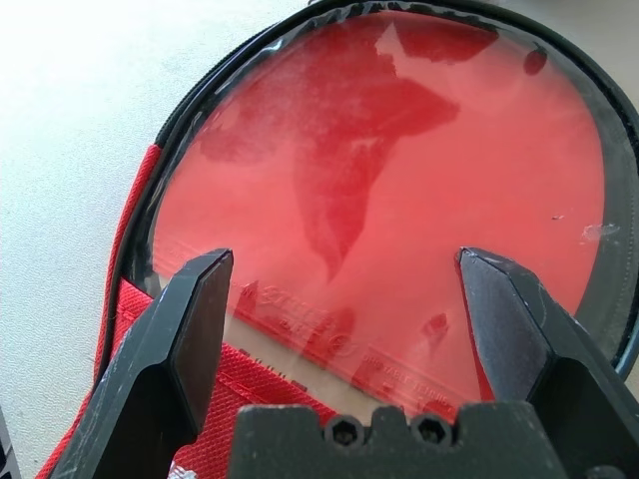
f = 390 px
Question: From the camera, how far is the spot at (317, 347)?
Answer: 13.2 centimetres.

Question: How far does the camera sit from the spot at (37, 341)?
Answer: 15.6 centimetres.

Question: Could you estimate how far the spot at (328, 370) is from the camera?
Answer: 13.0 centimetres.

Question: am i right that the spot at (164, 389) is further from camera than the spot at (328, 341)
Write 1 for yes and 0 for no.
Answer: 0

